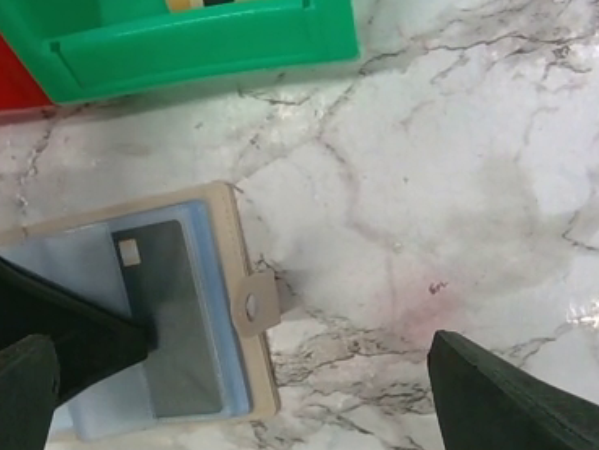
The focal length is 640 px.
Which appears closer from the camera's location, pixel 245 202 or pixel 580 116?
pixel 580 116

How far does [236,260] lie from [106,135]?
81 mm

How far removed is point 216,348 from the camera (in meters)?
0.268

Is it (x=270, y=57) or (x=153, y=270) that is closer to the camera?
(x=270, y=57)

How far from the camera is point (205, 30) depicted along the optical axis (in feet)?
0.714

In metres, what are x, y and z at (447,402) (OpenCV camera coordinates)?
(0.031, 0.038, 0.135)

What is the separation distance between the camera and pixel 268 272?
269mm

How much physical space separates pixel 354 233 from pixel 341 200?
1.4 centimetres

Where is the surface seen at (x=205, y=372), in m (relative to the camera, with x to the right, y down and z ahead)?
(-0.041, 0.064, 0.270)

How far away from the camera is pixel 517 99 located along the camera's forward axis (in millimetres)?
242

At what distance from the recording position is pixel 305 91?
25.9 centimetres

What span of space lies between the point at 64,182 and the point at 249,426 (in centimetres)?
13.8

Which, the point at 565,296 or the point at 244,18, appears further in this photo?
the point at 565,296

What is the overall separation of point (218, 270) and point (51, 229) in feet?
0.280

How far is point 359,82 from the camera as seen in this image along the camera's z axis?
254 mm

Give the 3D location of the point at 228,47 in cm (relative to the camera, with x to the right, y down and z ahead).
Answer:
(-2.5, -6.1, 22.3)

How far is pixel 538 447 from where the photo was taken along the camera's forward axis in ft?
0.298

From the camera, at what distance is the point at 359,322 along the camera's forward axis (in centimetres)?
26.3

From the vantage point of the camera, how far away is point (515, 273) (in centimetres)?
24.8

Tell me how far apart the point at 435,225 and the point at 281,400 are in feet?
0.328

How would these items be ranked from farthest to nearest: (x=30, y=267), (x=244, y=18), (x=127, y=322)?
(x=30, y=267), (x=127, y=322), (x=244, y=18)

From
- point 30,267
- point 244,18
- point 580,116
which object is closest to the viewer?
point 244,18
